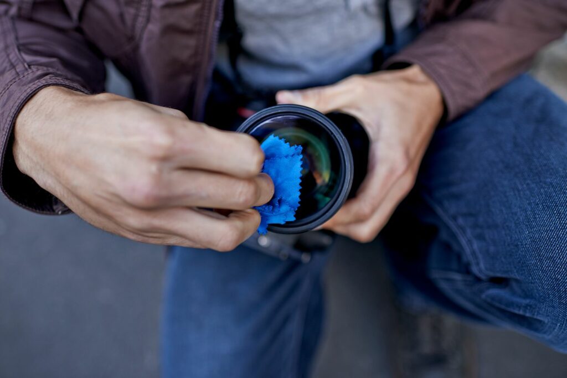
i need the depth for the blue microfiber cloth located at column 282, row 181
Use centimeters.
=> approx. 35.8 cm
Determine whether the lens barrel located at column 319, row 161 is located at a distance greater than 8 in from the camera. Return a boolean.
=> true
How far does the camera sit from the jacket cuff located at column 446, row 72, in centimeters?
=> approx. 47.3 cm
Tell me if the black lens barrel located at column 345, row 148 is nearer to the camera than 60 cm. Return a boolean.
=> true
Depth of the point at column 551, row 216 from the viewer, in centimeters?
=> approx. 40.0 cm
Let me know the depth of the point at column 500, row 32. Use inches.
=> approx. 19.0 in
